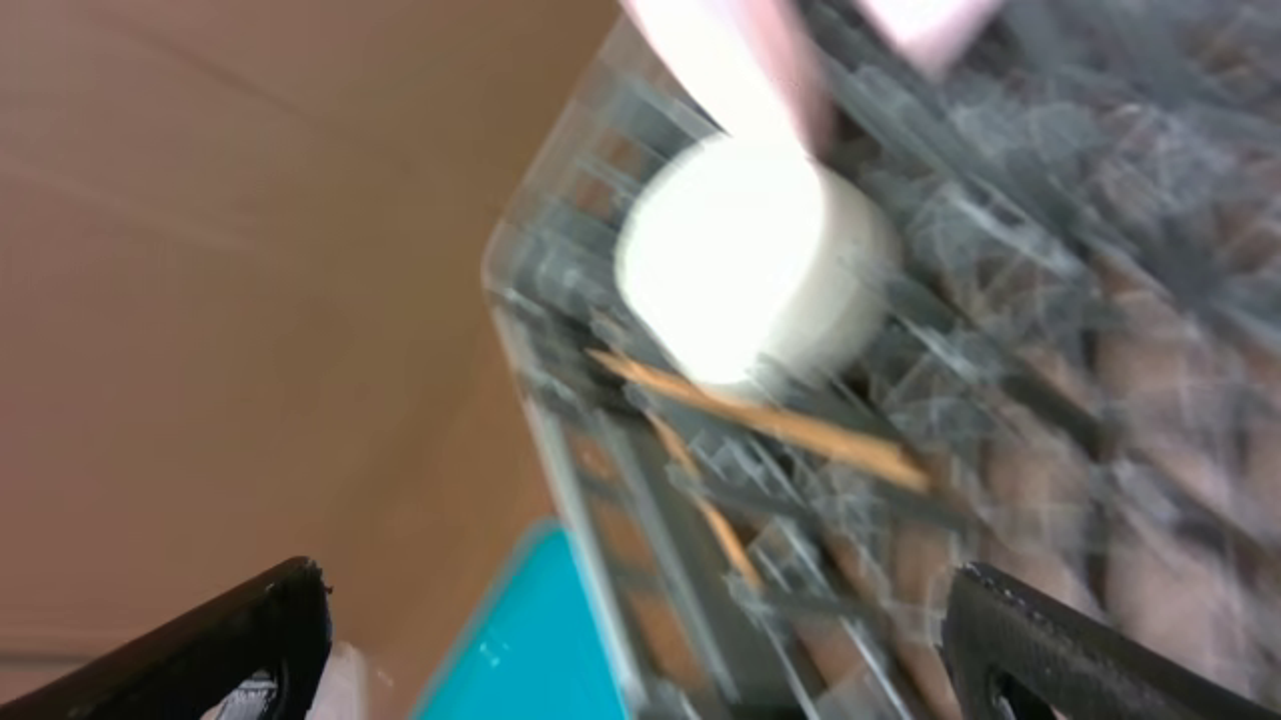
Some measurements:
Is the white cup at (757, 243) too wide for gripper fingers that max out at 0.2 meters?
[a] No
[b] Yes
a
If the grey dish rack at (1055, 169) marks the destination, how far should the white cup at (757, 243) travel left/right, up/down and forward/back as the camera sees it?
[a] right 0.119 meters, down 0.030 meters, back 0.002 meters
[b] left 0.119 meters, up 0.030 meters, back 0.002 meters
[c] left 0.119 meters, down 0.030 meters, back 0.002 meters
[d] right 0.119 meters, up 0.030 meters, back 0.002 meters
d
